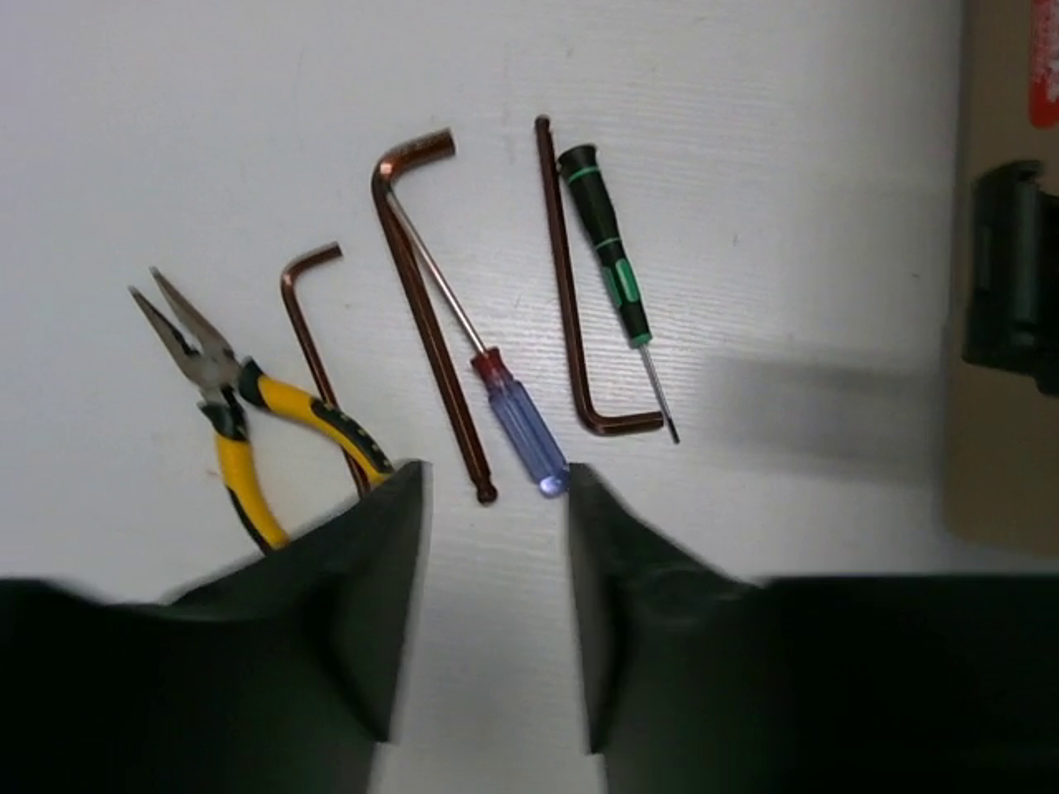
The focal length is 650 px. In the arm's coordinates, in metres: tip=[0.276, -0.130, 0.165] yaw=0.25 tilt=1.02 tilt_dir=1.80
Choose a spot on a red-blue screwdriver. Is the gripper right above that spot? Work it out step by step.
Red-blue screwdriver: at (513, 414)
Spot straight below the gripper: (493, 483)
Offset right in the image ≈ 0.009 m
Offset up in the image ≈ 0.032 m
Image right, in the arm's axes = (cos(yaw), sin(yaw)) = (cos(0.25), sin(0.25)) = (0.969, 0.247)
Image up, in the arm's axes = (-sin(yaw), cos(yaw)) = (-0.247, 0.969)
Move = offset right × image right + offset up × image up = 0.009 × (0.969, 0.247) + 0.032 × (-0.247, 0.969) = (0.001, 0.033) m
New position = tip + move = (0.276, -0.130) + (0.001, 0.033) = (0.277, -0.097) m
Length of the move = √(0.001² + 0.033²) = 0.033 m
Lined up (within 0.02 m)? 0.033 ≥ 0.02, so no
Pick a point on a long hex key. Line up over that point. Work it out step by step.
Long hex key: at (422, 298)
Spot straight below the gripper: (493, 483)
Offset right in the image ≈ -0.034 m
Offset up in the image ≈ 0.087 m
Image right, in the arm's axes = (cos(yaw), sin(yaw)) = (cos(0.25), sin(0.25)) = (0.969, 0.247)
Image up, in the arm's axes = (-sin(yaw), cos(yaw)) = (-0.247, 0.969)
Move = offset right × image right + offset up × image up = -0.034 × (0.969, 0.247) + 0.087 × (-0.247, 0.969) = (-0.054, 0.076) m
New position = tip + move = (0.276, -0.130) + (-0.054, 0.076) = (0.222, -0.054) m
Length of the move = √((-0.054)² + 0.076²) = 0.093 m
Already lined up (within 0.02 m)? 0.093 ≥ 0.02, so no
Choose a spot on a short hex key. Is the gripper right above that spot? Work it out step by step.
Short hex key: at (305, 331)
Spot straight below the gripper: (493, 483)
Offset right in the image ≈ -0.091 m
Offset up in the image ≈ 0.072 m
Image right, in the arm's axes = (cos(yaw), sin(yaw)) = (cos(0.25), sin(0.25)) = (0.969, 0.247)
Image up, in the arm's axes = (-sin(yaw), cos(yaw)) = (-0.247, 0.969)
Move = offset right × image right + offset up × image up = -0.091 × (0.969, 0.247) + 0.072 × (-0.247, 0.969) = (-0.106, 0.047) m
New position = tip + move = (0.276, -0.130) + (-0.106, 0.047) = (0.170, -0.083) m
Length of the move = √((-0.106)² + 0.047²) = 0.116 m
Lined up (within 0.02 m)? 0.116 ≥ 0.02, so no
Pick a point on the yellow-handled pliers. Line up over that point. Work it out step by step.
Yellow-handled pliers: at (220, 394)
Spot straight below the gripper: (493, 483)
Offset right in the image ≈ -0.127 m
Offset up in the image ≈ 0.040 m
Image right, in the arm's axes = (cos(yaw), sin(yaw)) = (cos(0.25), sin(0.25)) = (0.969, 0.247)
Image up, in the arm's axes = (-sin(yaw), cos(yaw)) = (-0.247, 0.969)
Move = offset right × image right + offset up × image up = -0.127 × (0.969, 0.247) + 0.040 × (-0.247, 0.969) = (-0.133, 0.007) m
New position = tip + move = (0.276, -0.130) + (-0.133, 0.007) = (0.143, -0.123) m
Length of the move = √((-0.133)² + 0.007²) = 0.133 m
Already lined up (within 0.02 m)? 0.133 ≥ 0.02, so no
